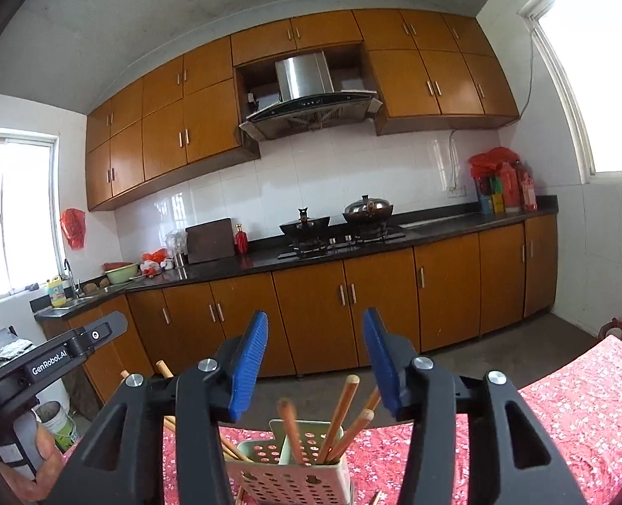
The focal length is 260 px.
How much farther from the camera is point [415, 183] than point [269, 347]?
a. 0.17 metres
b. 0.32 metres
b

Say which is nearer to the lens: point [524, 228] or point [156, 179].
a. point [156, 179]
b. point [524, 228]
b

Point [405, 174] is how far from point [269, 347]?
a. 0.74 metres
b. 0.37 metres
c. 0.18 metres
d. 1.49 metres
d

